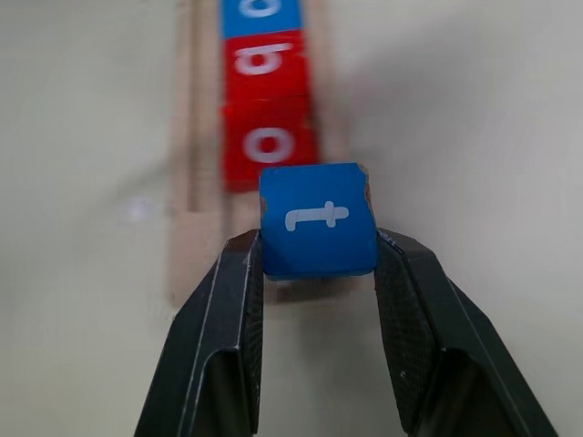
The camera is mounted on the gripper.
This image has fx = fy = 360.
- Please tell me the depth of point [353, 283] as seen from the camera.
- 10.7 centimetres.
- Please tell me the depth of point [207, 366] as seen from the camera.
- 5.7 centimetres.
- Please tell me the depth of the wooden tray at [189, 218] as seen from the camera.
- 12.3 centimetres.
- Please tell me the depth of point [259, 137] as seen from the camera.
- 12.6 centimetres.
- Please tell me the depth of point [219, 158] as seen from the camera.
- 12.8 centimetres.
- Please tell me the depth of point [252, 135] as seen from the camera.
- 12.7 centimetres.
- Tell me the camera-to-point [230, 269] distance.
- 7.3 centimetres.
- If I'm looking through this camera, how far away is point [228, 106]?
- 13.2 centimetres.
